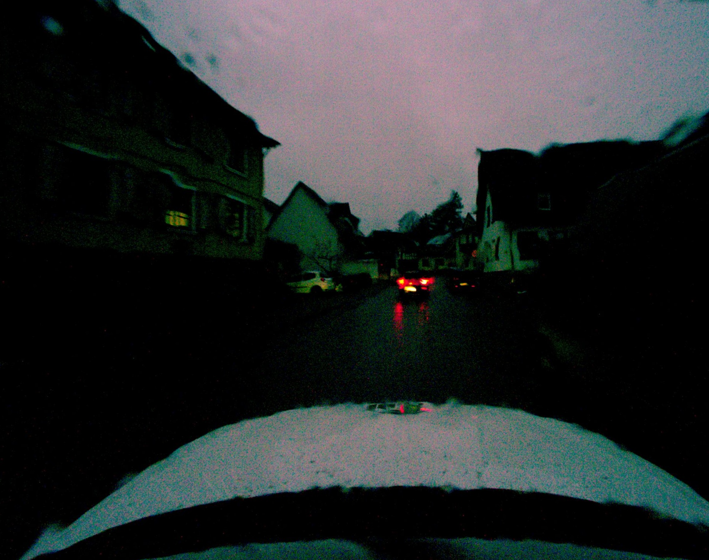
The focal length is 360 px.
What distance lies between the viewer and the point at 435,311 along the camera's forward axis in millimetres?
12788

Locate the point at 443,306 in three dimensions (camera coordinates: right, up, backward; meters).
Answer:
(3.64, -1.06, -14.59)

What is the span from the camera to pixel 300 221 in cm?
3485

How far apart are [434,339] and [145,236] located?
8985mm

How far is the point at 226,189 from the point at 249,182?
5.79ft

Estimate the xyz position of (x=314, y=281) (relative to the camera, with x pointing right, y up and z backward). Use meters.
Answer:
(-2.30, -0.10, -21.37)

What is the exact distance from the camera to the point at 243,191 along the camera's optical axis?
16068 mm

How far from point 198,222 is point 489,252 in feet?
72.4

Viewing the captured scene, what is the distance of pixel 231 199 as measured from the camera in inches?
602

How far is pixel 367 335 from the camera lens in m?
8.37

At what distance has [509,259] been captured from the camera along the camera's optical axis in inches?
873

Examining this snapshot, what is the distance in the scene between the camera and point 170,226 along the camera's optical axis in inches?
484

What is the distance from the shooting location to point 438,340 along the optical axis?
7.65m

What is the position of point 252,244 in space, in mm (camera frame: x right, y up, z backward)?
(-4499, 1556, -16662)

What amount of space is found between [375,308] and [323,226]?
21.9 m

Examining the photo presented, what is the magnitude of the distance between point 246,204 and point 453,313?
9977 mm

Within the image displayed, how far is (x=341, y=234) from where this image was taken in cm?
3424

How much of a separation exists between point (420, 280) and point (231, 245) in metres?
9.11
